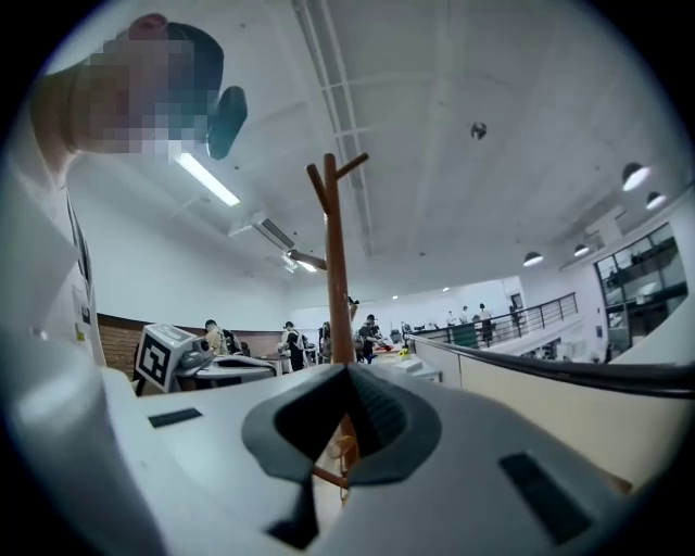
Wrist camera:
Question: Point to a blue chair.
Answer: I can't tell, because I don't see any blue chair.

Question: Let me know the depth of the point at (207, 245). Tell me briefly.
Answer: Depth: 2.66 meters.

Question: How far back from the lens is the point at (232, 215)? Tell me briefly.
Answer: The camera is 2.50 meters from the point at (232, 215).

